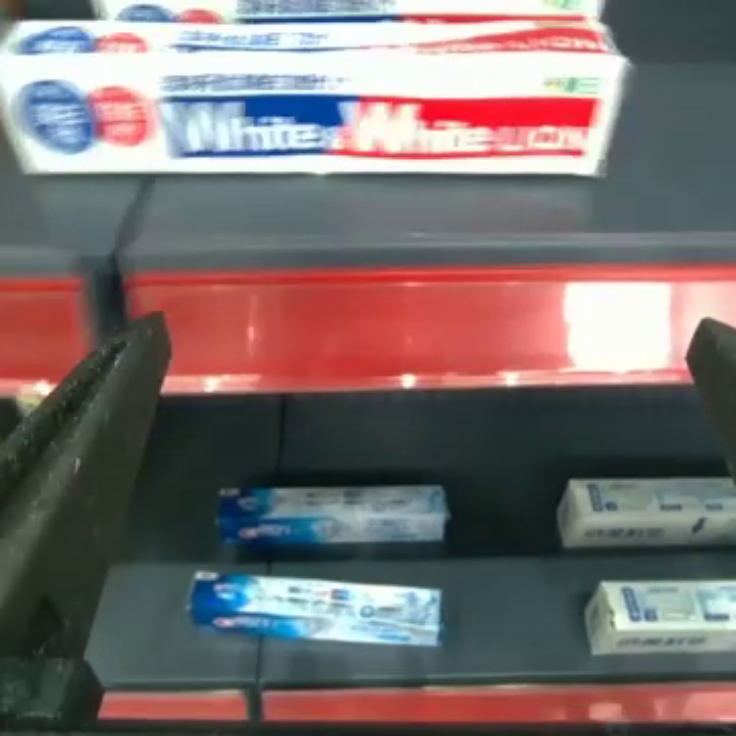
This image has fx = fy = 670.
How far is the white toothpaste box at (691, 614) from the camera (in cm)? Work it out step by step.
Real size ≈ 5.9 cm
Opposite edges: (691, 581), (691, 653)
Apparent size = 653 - 581 = 72 px
Depth = focal length × real size / apparent size = 670 × 5.9 / 72 = 54.9 cm
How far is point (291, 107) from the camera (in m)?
0.236
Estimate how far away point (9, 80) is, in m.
0.228
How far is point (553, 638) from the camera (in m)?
0.571
